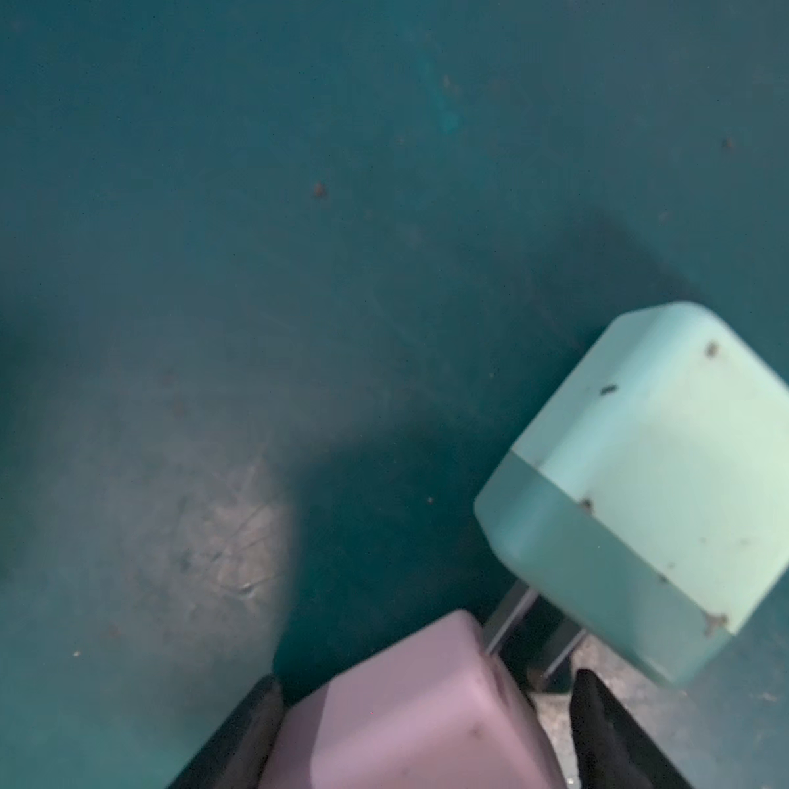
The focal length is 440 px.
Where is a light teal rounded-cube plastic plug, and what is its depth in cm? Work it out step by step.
Position in the image: (675, 475)
Endpoints: (565, 613), (765, 364)
Apparent size = √((765 - 565)² + (613 - 364)²) = 319 px
Physical size ≈ 4.5 cm
Distance from the camera = focal length × physical size / apparent size = 440 × 4.5 / 319 = 6.2 cm
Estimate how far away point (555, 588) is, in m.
0.067
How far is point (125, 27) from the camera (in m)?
0.074
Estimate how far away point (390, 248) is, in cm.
8.1
